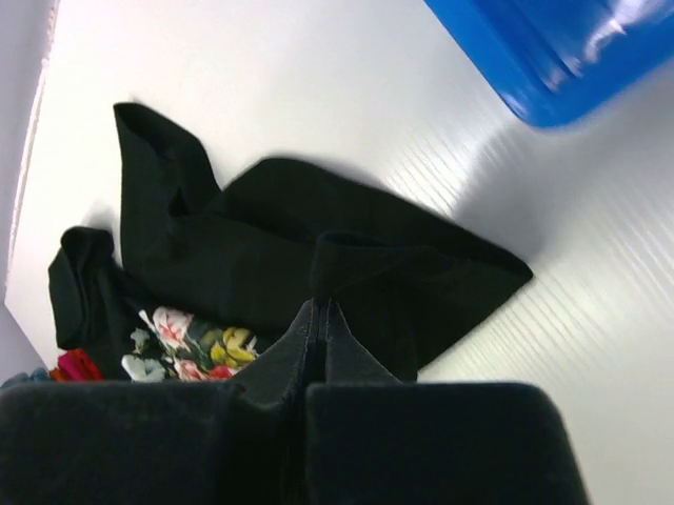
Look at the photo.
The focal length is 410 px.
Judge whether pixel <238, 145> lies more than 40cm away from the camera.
No.
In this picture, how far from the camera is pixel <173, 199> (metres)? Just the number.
0.329
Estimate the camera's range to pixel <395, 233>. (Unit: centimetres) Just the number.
24.6
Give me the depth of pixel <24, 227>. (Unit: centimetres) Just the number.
58.7
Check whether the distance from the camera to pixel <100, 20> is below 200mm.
No.
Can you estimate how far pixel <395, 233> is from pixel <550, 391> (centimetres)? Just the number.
12.6
